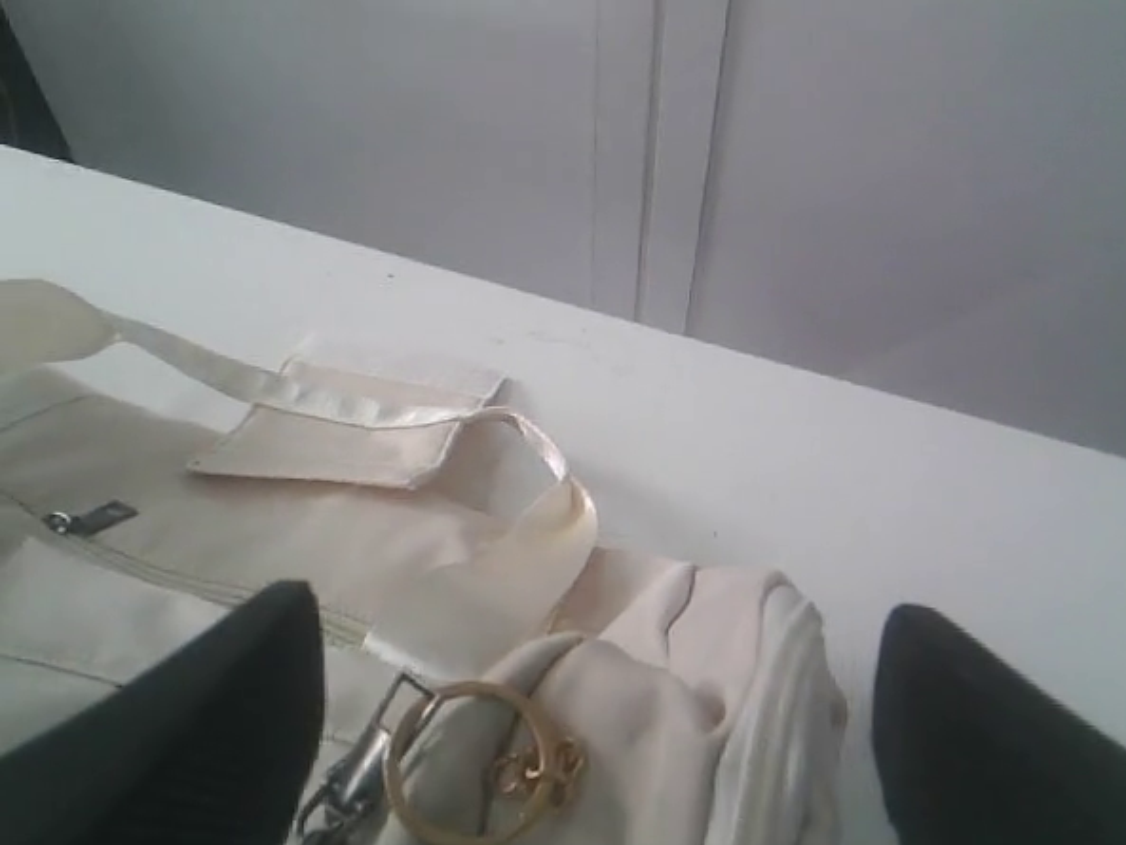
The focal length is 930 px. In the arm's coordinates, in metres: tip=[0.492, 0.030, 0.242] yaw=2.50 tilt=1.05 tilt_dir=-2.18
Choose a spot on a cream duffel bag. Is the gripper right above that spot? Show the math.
Cream duffel bag: pixel (642, 707)
Going straight down, the gripper lands at: (614, 822)
Error right in the picture ≈ 0.006 m
Error up in the picture ≈ 0.019 m
Picture right, in the arm's axes = (cos(yaw), sin(yaw)) = (cos(2.50), sin(2.50)) = (-0.801, 0.598)
Picture up, in the arm's axes = (-sin(yaw), cos(yaw)) = (-0.598, -0.801)
Move = error right * picture right + error up * picture up = 0.006 * (-0.801, 0.598) + 0.019 * (-0.598, -0.801) = (-0.016, -0.012) m
Goal = tip + move = (0.492, 0.030) + (-0.016, -0.012) = (0.476, 0.018) m
Length of the move = sqrt((-0.016)^2 + (-0.012)^2) = 0.02000 m
Lined up (within 0.02 m)? 0.02000 >= 0.02, so no
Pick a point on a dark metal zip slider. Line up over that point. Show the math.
Dark metal zip slider: pixel (116, 511)
Going straight down, the gripper lands at: (614, 822)
Error right in the picture ≈ -0.197 m
Error up in the picture ≈ 0.153 m
Picture right, in the arm's axes = (cos(yaw), sin(yaw)) = (cos(2.50), sin(2.50)) = (-0.801, 0.598)
Picture up, in the arm's axes = (-sin(yaw), cos(yaw)) = (-0.598, -0.801)
Move = error right * picture right + error up * picture up = -0.197 * (-0.801, 0.598) + 0.153 * (-0.598, -0.801) = (0.066, -0.240) m
Goal = tip + move = (0.492, 0.030) + (0.066, -0.240) = (0.558, -0.210) m
Length of the move = sqrt(0.066^2 + (-0.240)^2) = 0.249 m
Lined up before moving (within 0.02 m)? 0.249 >= 0.02, so no
